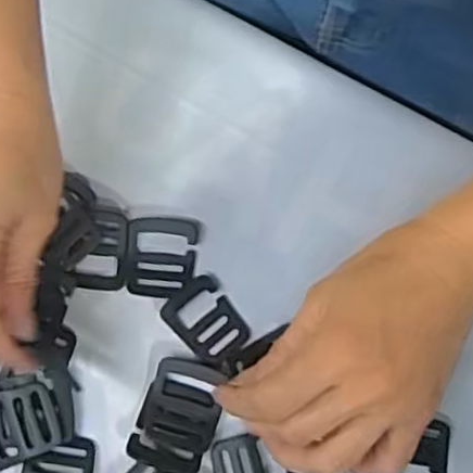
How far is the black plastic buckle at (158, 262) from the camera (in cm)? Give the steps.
Opposite edges: (163, 216), (163, 298)
True size ≈ 4.5 cm
Size in the image = 298 − 216 = 82 px
Focal length ≈ 750 px
Depth = focal length × true size / size in the image = 750 × 4.5 / 82 = 41.2 cm
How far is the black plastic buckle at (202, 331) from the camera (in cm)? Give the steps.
Opposite edges: (182, 285), (240, 350)
True size ≈ 4.6 cm
Size in the image = √((240 − 182)² + (350 − 285)²) = 87 px
Depth = focal length × true size / size in the image = 750 × 4.6 / 87 = 39.7 cm
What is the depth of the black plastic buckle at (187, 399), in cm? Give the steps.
Opposite edges: (198, 362), (170, 444)
True size ≈ 4.5 cm
Size in the image = √((198 − 170)² + (444 − 362)²) = 87 px
Depth = focal length × true size / size in the image = 750 × 4.5 / 87 = 38.8 cm
